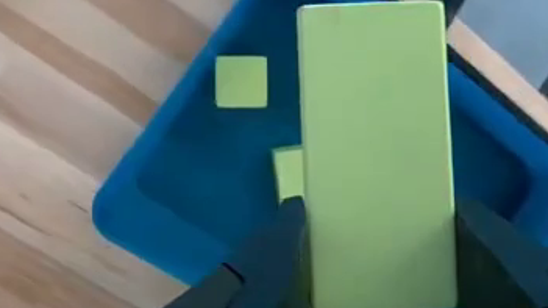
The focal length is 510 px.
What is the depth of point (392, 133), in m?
0.099
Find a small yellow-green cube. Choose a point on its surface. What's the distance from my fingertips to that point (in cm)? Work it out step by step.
Where the fingertips would meet: pixel (375, 219), depth ≈ 10.9 cm
Small yellow-green cube: pixel (242, 69), depth ≈ 29.4 cm
Forward = object depth - fingertip depth = 29.4 - 10.9 = 18.5 cm
Right of the fingertips ≈ -5.9 cm
Down from the fingertips ≈ -5.6 cm
Distance = √(forward² + right² + down²) = √(18.5² + (-5.9)² + (-5.6)²) = 20.2 cm
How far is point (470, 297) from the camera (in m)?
0.077
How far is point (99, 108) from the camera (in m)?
0.313
